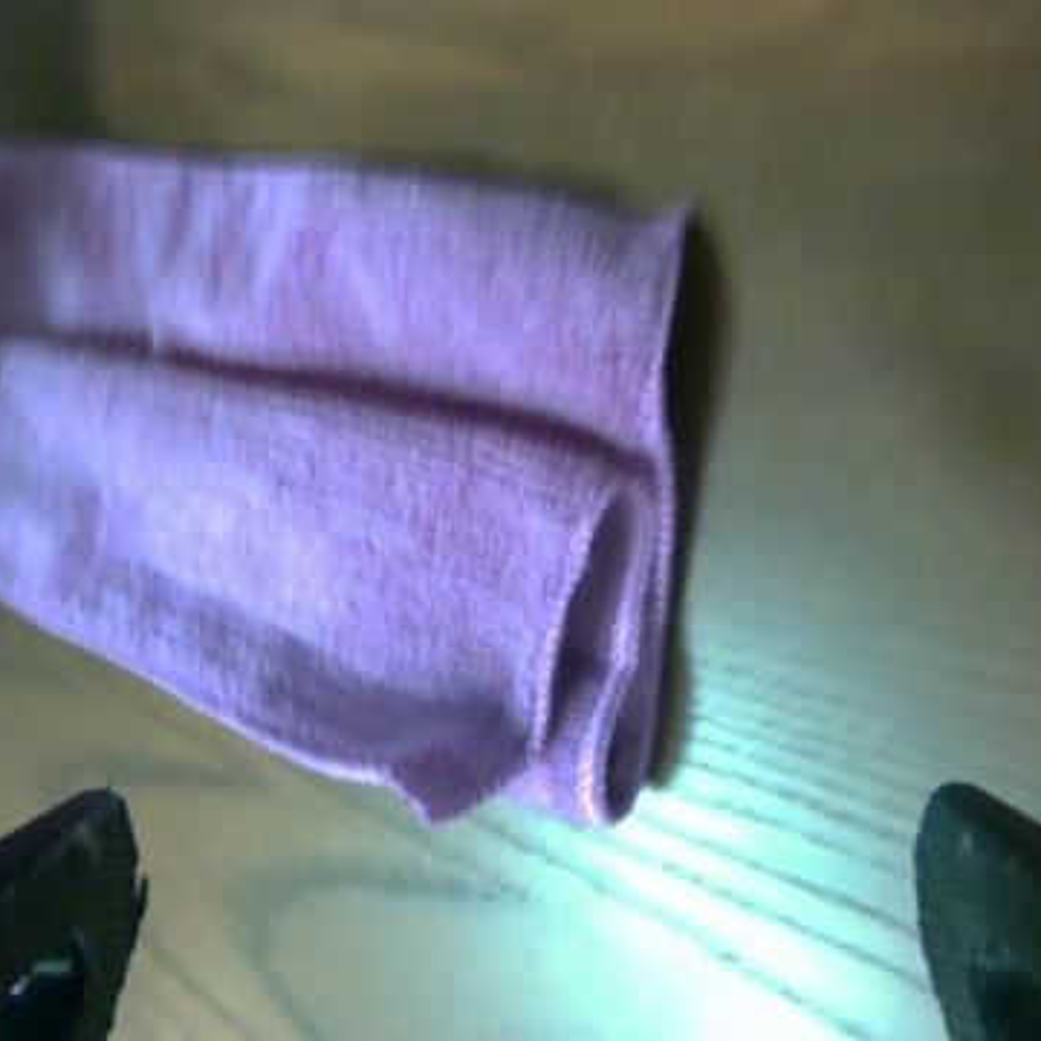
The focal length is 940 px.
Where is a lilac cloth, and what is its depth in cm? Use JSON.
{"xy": [302, 475], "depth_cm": 21.8}
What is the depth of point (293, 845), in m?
0.248
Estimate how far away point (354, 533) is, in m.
0.210
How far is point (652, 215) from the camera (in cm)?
18.2
